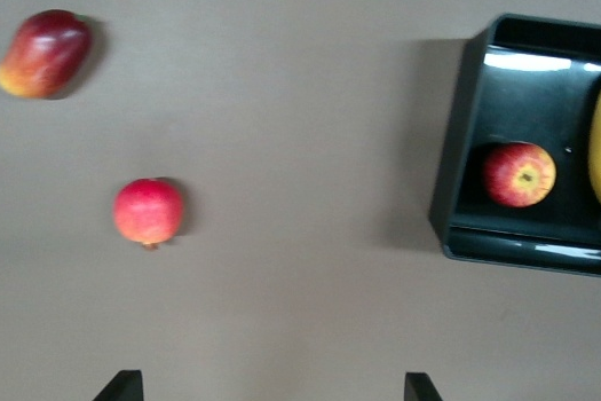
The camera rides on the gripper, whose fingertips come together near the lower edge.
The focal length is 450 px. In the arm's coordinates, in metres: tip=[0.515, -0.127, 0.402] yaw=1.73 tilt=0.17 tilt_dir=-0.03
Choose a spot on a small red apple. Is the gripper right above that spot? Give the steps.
Small red apple: pixel (520, 171)
Where the gripper would land: (303, 194)
Error right in the picture ≈ 0.237 m
Error up in the picture ≈ 0.035 m
Picture right, in the arm's axes = (cos(yaw), sin(yaw)) = (cos(1.73), sin(1.73)) = (-0.159, 0.987)
Picture up, in the arm's axes = (-sin(yaw), cos(yaw)) = (-0.987, -0.159)
Move = error right × picture right + error up × picture up = 0.237 × (-0.159, 0.987) + 0.035 × (-0.987, -0.159) = (-0.072, 0.228) m
New position = tip + move = (0.515, -0.127) + (-0.072, 0.228) = (0.443, 0.101) m
Distance to move = √((-0.072)² + 0.228²) = 0.239 m
Lined up (within 0.02 m)? 0.239 ≥ 0.02, so no
